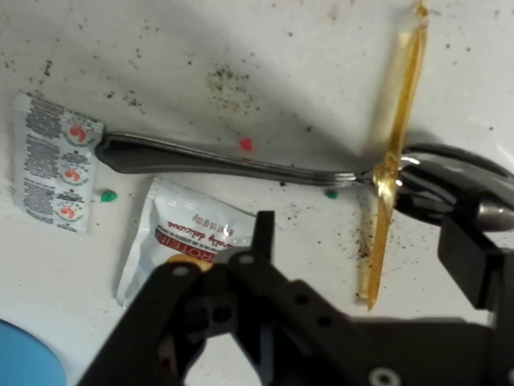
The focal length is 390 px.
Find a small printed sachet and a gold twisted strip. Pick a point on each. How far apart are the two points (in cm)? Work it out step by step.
Small printed sachet: at (57, 163), depth ~ 19.0 cm
Gold twisted strip: at (386, 185), depth ~ 17.4 cm
Gap across the image ~ 15.5 cm
Depth gap = 19.0 - 17.4 = 1.6 cm
Distance = sqrt(gap across the image**2 + depth gap**2) = sqrt(15.5**2 + 1.6**2) = 15.6 cm
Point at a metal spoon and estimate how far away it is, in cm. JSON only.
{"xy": [475, 176], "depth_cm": 15.7}
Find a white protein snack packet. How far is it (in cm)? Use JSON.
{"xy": [191, 225], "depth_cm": 20.2}
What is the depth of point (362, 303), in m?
0.237
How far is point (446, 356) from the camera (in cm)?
8.4
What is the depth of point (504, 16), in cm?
13.8
